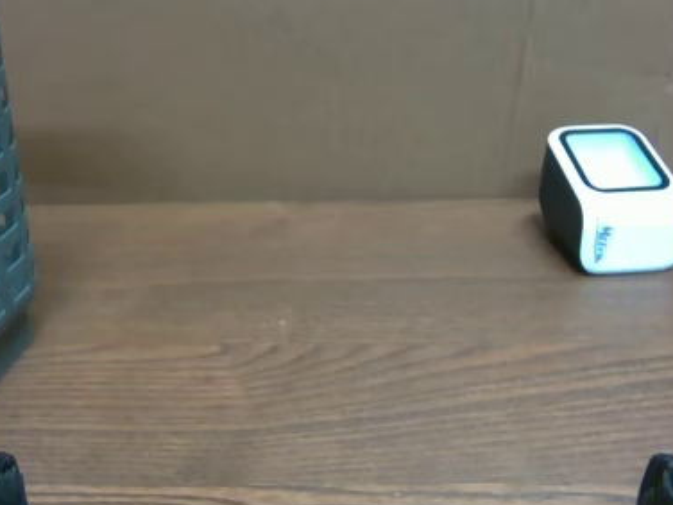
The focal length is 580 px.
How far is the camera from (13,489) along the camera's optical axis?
0.295 ft

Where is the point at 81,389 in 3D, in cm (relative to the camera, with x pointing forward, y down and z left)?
(36.0, 8.7, 16.2)

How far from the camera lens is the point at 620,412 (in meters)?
0.339

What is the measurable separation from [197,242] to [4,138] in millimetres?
214

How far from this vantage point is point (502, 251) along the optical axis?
1.700 ft

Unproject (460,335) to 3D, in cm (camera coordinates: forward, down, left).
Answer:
(40.9, 5.9, -8.7)

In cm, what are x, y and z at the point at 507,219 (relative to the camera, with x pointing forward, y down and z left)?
(57.9, -3.2, -16.8)

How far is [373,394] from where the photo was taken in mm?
355

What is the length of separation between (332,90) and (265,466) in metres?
0.389

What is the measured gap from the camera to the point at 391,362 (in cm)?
38.4

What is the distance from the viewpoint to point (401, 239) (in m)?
0.543

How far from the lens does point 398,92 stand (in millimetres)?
579

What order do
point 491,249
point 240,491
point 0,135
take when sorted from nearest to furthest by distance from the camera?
point 240,491
point 0,135
point 491,249

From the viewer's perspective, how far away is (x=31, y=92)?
1.939 feet

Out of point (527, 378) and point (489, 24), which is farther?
point (489, 24)

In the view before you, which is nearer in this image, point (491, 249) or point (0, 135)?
point (0, 135)

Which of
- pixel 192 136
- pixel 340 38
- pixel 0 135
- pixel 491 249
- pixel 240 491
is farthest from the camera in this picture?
pixel 192 136

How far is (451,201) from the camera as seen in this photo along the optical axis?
2.025 ft

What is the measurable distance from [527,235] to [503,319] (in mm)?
148

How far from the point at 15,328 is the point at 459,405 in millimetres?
298

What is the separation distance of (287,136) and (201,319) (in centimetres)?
24.7

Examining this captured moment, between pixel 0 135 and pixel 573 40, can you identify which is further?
pixel 573 40

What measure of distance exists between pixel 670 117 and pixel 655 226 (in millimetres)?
184
